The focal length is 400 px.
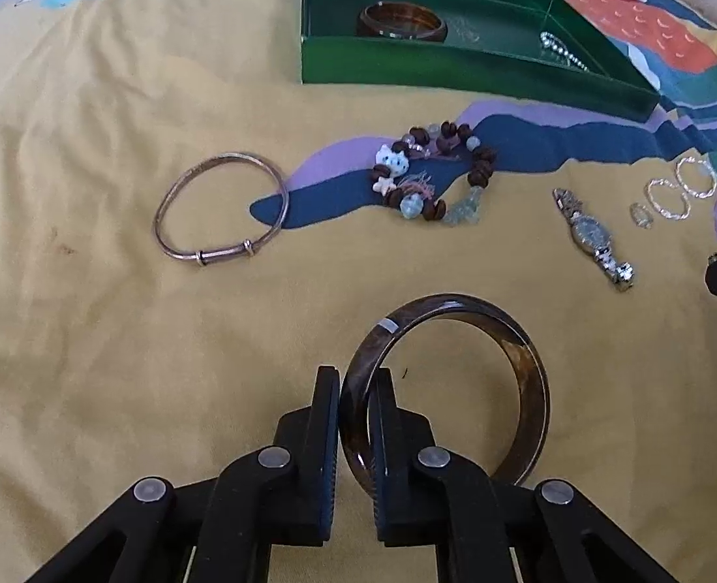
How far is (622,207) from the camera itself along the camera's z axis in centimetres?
20.7

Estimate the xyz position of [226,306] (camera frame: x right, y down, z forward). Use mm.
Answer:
(-54, 6, 158)

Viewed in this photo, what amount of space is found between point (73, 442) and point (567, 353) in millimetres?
206

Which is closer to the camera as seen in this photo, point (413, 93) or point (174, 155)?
point (174, 155)

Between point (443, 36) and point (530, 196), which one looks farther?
point (443, 36)

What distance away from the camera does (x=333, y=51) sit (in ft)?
0.70

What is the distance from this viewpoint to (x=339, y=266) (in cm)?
17.2

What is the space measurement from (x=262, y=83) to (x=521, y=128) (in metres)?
0.17

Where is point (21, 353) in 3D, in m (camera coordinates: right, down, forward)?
(-0.148, 0.030, 0.130)

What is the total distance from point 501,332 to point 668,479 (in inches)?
4.71

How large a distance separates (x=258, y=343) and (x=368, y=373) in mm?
58

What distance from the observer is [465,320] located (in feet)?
0.43

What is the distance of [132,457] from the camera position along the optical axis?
0.12 meters

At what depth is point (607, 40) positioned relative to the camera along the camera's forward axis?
0.28 m

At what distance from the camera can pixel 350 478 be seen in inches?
5.04

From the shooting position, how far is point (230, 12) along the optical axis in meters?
0.29

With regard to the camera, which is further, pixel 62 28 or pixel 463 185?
pixel 62 28

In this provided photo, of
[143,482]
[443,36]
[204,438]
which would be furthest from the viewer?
[443,36]

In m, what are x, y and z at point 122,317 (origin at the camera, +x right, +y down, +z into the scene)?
(-0.101, 0.012, 0.150)

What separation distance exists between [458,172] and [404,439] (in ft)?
0.50

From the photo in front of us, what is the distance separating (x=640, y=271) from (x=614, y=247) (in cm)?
2.1

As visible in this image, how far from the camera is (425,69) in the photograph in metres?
0.23

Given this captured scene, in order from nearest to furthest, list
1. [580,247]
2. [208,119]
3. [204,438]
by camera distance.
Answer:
[204,438] → [580,247] → [208,119]
